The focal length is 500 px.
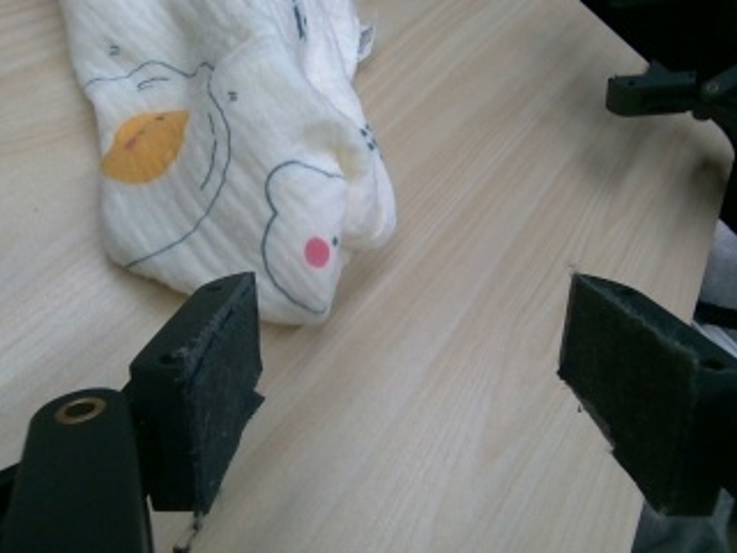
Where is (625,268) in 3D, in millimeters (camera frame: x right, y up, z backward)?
(139, 4, -269)

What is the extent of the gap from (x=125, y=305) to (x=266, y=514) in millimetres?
78

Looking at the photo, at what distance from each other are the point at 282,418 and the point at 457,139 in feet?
0.558

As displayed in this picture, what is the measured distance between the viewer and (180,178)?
153mm

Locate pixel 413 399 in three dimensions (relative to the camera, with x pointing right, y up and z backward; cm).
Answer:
(1.7, -4.5, -18.4)

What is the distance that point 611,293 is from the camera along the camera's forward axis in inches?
3.50

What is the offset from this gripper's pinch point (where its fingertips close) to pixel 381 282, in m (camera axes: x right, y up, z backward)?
(-0.005, 0.005, -0.088)

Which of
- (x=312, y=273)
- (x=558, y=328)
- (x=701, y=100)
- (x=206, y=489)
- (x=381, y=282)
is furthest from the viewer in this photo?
(x=701, y=100)

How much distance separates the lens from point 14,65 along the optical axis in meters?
0.178

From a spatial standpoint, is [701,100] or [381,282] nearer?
[381,282]

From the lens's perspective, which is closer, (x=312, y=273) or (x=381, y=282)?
(x=312, y=273)

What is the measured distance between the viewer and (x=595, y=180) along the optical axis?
0.969 ft

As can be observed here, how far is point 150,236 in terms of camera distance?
0.508 ft

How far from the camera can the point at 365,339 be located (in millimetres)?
187

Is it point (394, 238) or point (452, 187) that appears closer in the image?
point (394, 238)

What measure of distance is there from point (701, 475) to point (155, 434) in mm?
78

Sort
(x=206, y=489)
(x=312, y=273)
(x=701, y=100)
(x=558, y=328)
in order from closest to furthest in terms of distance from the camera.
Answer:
(x=206, y=489) < (x=312, y=273) < (x=558, y=328) < (x=701, y=100)

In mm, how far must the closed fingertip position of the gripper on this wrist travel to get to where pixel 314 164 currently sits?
62

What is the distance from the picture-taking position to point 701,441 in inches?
2.73

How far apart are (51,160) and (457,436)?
17.3 centimetres

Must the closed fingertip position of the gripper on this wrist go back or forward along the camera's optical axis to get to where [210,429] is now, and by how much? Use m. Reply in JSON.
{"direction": "back", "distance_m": 0.038}

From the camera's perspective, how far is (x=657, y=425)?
75 mm

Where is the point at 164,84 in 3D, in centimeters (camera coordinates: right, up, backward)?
(-7.1, 6.7, -17.4)

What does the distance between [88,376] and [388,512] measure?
0.335 feet

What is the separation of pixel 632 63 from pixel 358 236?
33.6 cm

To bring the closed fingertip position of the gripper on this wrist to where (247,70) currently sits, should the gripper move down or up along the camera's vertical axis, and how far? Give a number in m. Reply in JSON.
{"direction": "up", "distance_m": 0.068}

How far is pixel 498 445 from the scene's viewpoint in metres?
0.191
